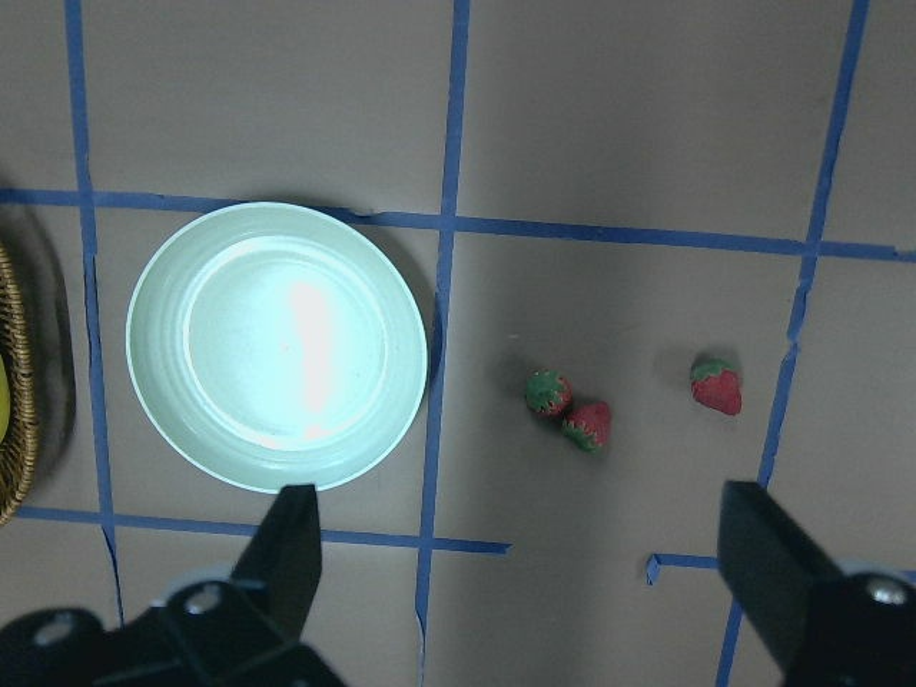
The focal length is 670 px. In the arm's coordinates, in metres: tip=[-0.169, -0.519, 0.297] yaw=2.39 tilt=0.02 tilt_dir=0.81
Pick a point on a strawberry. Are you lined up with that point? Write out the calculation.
Strawberry: pixel (713, 378)
Spot straight below the gripper: (496, 300)
Error right in the picture ≈ 0.138 m
Error up in the picture ≈ -0.049 m
Picture right, in the arm's axes = (cos(yaw), sin(yaw)) = (cos(2.39), sin(2.39)) = (-0.731, 0.683)
Picture up, in the arm's axes = (-sin(yaw), cos(yaw)) = (-0.683, -0.731)
Move = error right * picture right + error up * picture up = 0.138 * (-0.731, 0.683) + (-0.049) * (-0.683, -0.731) = (-0.067, 0.130) m
New position = tip + move = (-0.169, -0.519) + (-0.067, 0.130) = (-0.236, -0.389) m
Distance to move = sqrt((-0.067)^2 + 0.130^2) = 0.146 m
Lined up (within 0.02 m)? 0.146 >= 0.02, so no
